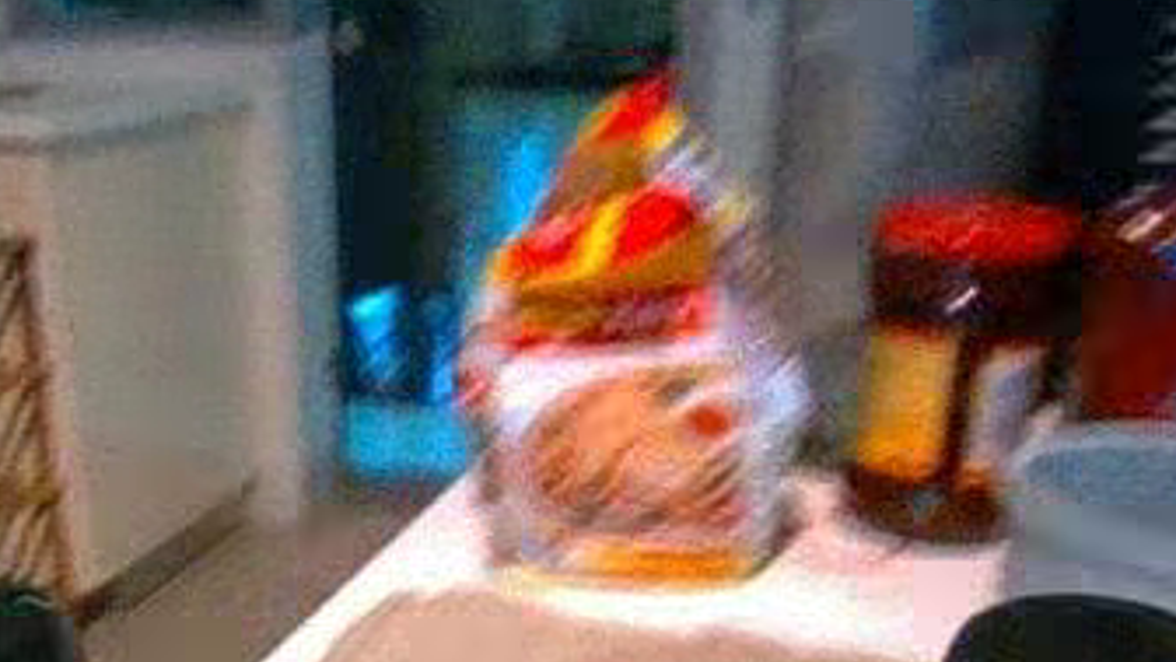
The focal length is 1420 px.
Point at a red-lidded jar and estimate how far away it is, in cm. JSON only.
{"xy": [964, 278], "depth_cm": 43.9}
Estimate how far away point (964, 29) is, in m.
0.470
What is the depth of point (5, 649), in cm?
8.6
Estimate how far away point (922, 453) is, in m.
0.458
